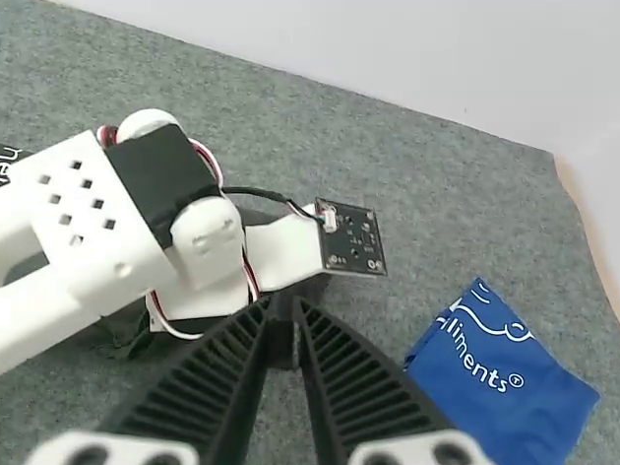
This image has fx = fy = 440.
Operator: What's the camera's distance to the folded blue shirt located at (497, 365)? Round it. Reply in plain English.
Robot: About 0.40 m from the camera.
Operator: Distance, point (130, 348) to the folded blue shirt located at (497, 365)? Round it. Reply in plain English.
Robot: Best guess: 0.31 m.
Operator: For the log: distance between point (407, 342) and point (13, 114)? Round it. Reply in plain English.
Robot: roughly 0.40 m
